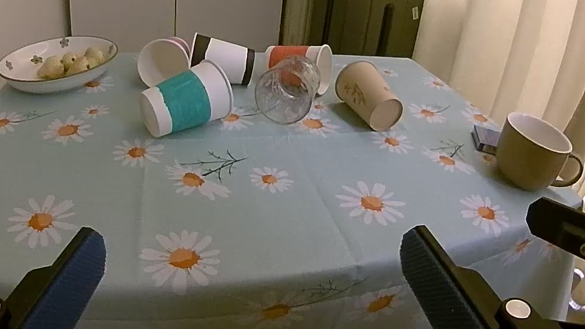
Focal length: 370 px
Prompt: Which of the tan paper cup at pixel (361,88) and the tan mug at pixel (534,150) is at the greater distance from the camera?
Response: tan paper cup

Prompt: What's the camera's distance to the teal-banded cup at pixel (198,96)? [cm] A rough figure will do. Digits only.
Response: 40

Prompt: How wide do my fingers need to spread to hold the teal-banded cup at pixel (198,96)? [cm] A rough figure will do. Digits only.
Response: 6

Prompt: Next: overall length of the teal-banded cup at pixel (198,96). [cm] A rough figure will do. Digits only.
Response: 11

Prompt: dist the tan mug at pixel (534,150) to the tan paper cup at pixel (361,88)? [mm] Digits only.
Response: 236

